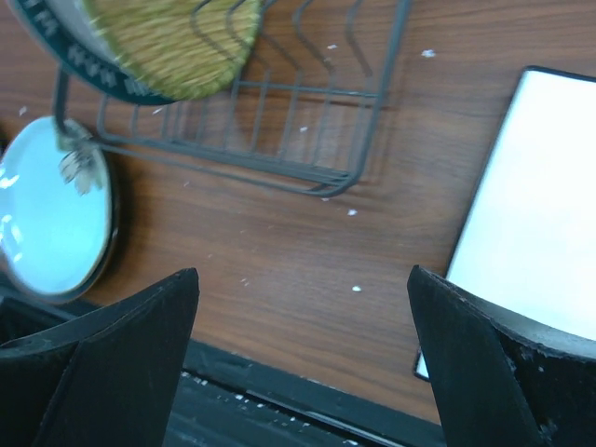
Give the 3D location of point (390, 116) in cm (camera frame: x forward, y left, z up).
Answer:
(29.7, -6.9, 9.1)

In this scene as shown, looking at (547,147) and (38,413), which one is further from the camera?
(547,147)

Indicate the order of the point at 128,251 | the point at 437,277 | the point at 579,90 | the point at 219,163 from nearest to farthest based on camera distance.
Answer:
the point at 437,277 → the point at 579,90 → the point at 219,163 → the point at 128,251

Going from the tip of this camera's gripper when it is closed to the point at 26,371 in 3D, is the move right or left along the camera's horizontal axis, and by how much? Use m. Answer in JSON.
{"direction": "left", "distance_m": 0.043}

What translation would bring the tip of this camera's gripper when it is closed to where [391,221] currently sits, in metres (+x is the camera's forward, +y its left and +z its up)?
(0.148, -0.071, 0.024)

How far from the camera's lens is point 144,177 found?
39.7 centimetres

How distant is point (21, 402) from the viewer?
58 mm

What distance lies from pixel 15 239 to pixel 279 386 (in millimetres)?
368

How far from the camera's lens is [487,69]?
10.60 inches

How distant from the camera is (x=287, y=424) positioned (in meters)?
0.334

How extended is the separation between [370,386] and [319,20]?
1.043ft

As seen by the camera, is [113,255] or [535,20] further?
[113,255]

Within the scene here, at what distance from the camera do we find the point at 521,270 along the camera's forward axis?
9.18 inches

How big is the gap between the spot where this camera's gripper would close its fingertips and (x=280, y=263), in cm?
18.8

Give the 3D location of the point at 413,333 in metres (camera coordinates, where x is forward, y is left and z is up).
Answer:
(0.292, -0.086, -0.084)

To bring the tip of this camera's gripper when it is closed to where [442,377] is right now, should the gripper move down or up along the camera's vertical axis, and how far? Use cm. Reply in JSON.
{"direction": "down", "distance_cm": 2.7}

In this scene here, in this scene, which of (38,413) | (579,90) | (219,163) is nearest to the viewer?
(38,413)

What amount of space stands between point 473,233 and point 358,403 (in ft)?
0.574

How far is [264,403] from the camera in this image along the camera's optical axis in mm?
344

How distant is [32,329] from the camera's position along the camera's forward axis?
1.547ft

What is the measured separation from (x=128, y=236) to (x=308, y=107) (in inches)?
9.70

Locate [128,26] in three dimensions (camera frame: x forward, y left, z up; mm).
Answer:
(235, 115, 132)

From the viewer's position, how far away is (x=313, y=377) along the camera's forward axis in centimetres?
32.5

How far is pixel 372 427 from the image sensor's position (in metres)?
0.307

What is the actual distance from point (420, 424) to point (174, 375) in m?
0.244

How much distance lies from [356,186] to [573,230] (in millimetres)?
154
